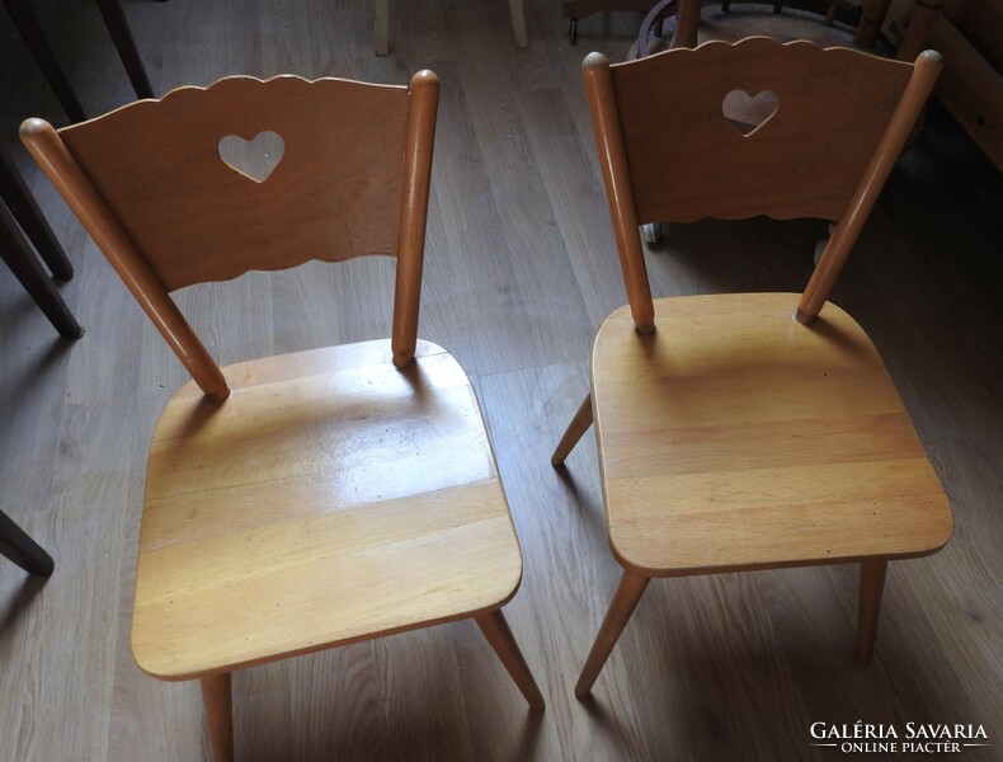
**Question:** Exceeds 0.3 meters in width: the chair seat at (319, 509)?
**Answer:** Yes.

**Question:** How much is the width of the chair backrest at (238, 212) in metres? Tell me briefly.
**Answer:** Around 0.38 meters, I'd say.

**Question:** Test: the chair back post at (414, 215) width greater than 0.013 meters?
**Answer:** Yes.

